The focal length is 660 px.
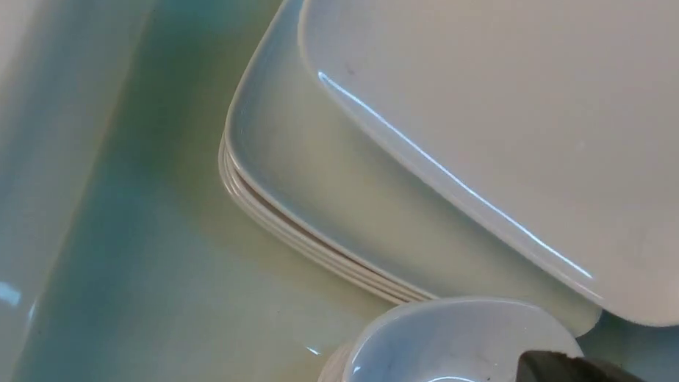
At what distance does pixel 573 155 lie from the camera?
1.339ft

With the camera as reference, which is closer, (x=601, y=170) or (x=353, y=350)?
(x=353, y=350)

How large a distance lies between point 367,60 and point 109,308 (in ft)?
0.671

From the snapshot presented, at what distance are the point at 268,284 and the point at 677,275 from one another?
0.757 feet

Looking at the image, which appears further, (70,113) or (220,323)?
(220,323)

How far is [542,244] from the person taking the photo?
38.4 centimetres

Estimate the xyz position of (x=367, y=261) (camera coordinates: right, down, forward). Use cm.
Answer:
(1.5, 3.7, 34.7)

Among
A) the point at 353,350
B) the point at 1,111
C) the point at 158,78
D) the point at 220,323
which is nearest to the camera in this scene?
the point at 1,111

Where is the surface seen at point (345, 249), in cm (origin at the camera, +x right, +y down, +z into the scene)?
(0.3, 3.0, 34.3)

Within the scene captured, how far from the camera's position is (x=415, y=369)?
30.1 cm

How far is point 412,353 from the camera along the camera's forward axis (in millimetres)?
298

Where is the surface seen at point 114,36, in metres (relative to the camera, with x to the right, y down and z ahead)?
(-0.114, -0.078, 0.337)

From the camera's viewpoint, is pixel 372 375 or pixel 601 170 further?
pixel 601 170

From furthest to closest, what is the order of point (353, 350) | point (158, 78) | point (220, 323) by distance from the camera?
point (158, 78)
point (220, 323)
point (353, 350)

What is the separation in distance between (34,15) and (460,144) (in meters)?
0.245

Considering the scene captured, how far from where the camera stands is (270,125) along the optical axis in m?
0.361

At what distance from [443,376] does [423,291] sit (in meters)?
0.052

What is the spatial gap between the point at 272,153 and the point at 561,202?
17.6cm

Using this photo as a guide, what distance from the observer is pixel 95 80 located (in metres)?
0.324

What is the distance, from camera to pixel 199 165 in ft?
1.262

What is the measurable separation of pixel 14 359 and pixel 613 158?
346 millimetres

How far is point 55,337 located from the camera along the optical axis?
322 millimetres

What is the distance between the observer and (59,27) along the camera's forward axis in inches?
10.04
